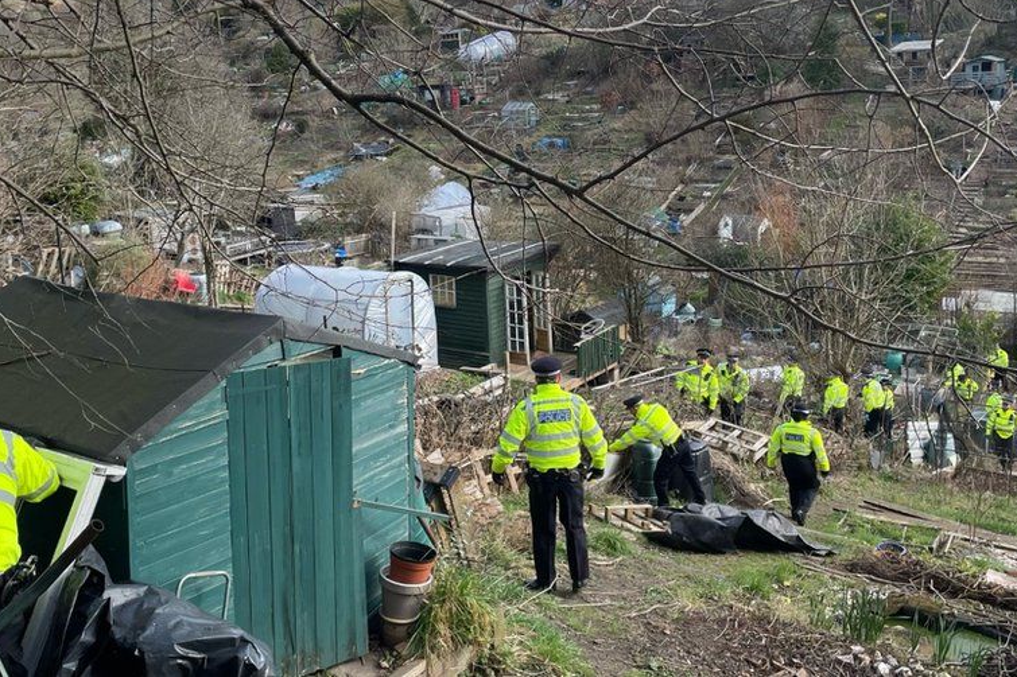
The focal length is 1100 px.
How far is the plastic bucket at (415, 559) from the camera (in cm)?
668.2
